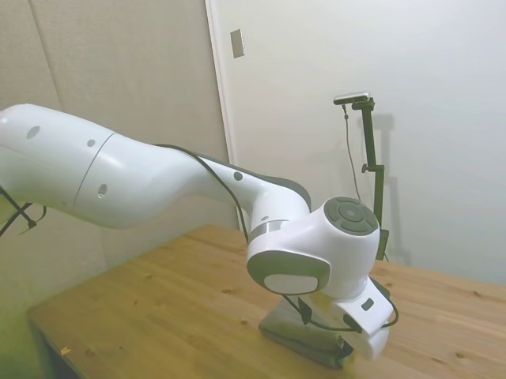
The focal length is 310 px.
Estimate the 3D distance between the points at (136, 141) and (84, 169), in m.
0.070
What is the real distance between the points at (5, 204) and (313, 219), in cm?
34.1
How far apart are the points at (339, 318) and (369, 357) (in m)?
0.068
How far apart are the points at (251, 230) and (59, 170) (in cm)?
24.8
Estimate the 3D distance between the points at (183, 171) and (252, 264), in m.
0.150
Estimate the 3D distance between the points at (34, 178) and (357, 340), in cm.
48.8
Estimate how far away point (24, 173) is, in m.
0.304
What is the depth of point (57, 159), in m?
0.306
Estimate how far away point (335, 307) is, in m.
0.451
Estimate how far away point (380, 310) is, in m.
0.445
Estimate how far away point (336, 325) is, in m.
0.515
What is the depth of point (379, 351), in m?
0.463
